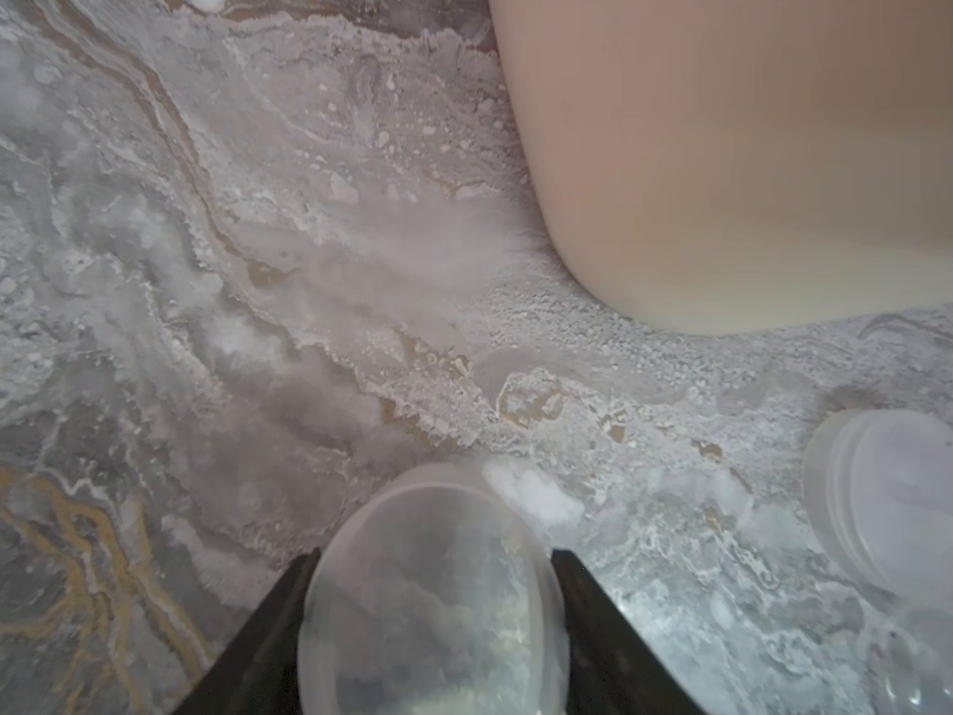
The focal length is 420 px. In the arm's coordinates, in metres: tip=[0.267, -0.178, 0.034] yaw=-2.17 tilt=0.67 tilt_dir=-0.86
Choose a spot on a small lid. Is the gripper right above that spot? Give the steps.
Small lid: pixel (917, 489)
Where the gripper would land: (420, 540)
Error right in the image: about 0.180 m
Error up in the image: about 0.006 m
Image right, in the arm's axes = (cos(yaw), sin(yaw)) = (cos(-2.17), sin(-2.17)) = (-0.564, -0.826)
Image up, in the arm's axes = (-sin(yaw), cos(yaw)) = (0.826, -0.564)
Move = error right * image right + error up * image up = 0.180 * (-0.564, -0.826) + 0.006 * (0.826, -0.564) = (-0.097, -0.152) m
Goal = tip + move = (0.267, -0.178) + (-0.097, -0.152) = (0.170, -0.330) m
Distance to move = sqrt((-0.097)^2 + (-0.152)^2) = 0.180 m
Lined up (within 0.02 m)? 0.180 >= 0.02, so no
